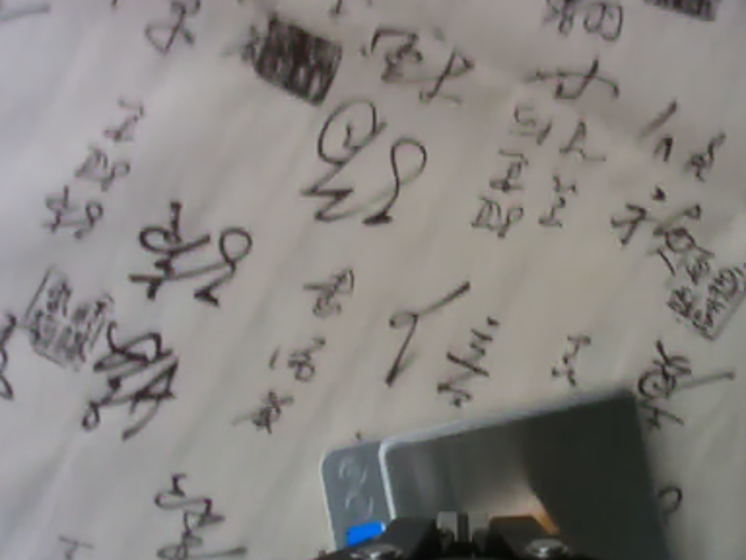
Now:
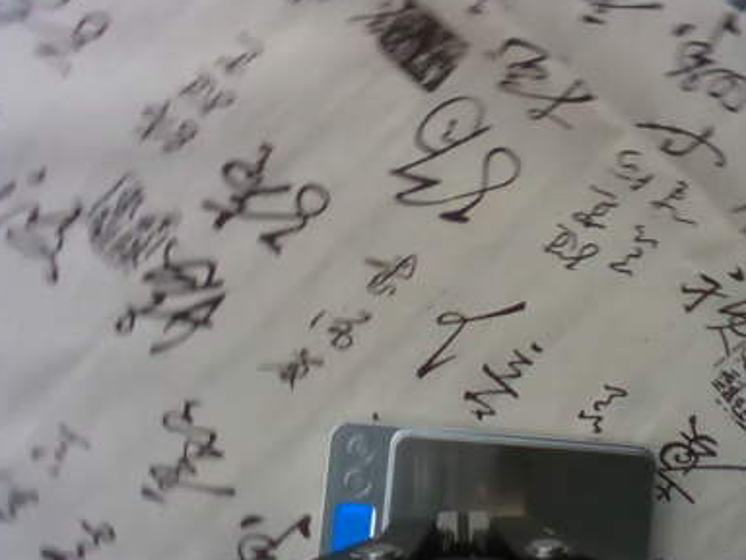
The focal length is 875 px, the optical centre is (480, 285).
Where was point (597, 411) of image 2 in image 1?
[567, 364]
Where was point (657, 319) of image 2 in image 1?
[597, 260]
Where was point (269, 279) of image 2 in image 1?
[215, 333]
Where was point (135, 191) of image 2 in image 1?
[61, 285]
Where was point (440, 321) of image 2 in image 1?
[392, 325]
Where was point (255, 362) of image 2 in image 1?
[226, 418]
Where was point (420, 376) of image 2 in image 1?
[390, 382]
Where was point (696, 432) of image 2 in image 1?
[666, 356]
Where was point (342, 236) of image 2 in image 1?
[275, 270]
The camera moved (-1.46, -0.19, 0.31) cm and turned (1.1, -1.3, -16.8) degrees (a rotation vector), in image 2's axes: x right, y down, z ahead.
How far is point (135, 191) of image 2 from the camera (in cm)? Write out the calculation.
In image 1: (61, 285)
Lens distortion: small
Corrected for the turn = (61, 285) rotated by (-1.1, 1.3, 16.8) degrees = (101, 185)
Parallax in x = 101 - 135 = -34 px
Pixels from centre = 101 - 480 = -379 px
Depth = (focal length × move right - pixels from centre × move ahead) / parallax = (875 × (-1.46) - (-379) × 0.31) / (-34) = (-1277.5 - (-117.49)) / (-34) = -1160.01 / (-34) = 34.1 cm
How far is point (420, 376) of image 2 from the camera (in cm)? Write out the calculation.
In image 1: (390, 382)
Lens distortion: small
Corrected for the turn = (390, 382) rotated by (-1.1, 1.3, 16.8) degrees = (383, 371)
Parallax in x = 383 - 420 = -37 px
Pixels from centre = 383 - 480 = -97 px
Depth = (focal length × move right - pixels from centre × move ahead) / parallax = (875 × (-1.46) - (-97) × 0.31) / (-37) = (-1277.5 - (-30.07)) / (-37) = -1247.43 / (-37) = 33.7 cm
